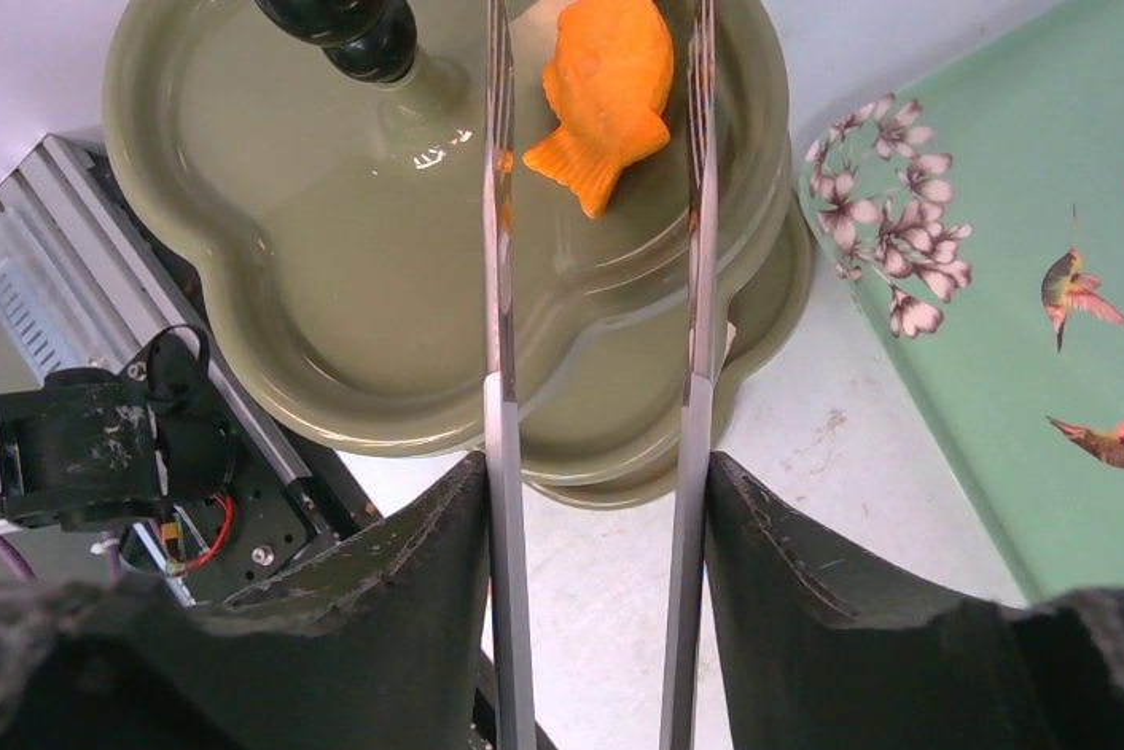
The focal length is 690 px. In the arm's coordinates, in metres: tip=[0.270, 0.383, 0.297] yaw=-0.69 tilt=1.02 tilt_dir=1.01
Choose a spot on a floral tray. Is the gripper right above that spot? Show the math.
Floral tray: at (1037, 199)
Where the gripper would land: (701, 467)
Gap right in the picture: about 0.199 m
Gap up in the picture: about 0.151 m
Picture right, in the arm's axes = (cos(yaw), sin(yaw)) = (cos(-0.69), sin(-0.69)) = (0.771, -0.637)
Picture up, in the arm's axes = (-sin(yaw), cos(yaw)) = (0.637, 0.771)
Move = gap right * picture right + gap up * picture up = 0.199 * (0.771, -0.637) + 0.151 * (0.637, 0.771) = (0.250, -0.010) m
Goal = tip + move = (0.270, 0.383) + (0.250, -0.010) = (0.520, 0.373) m
Length of the move = sqrt(0.250^2 + (-0.010)^2) = 0.250 m
Lined up (within 0.02 m)? 0.250 >= 0.02, so no
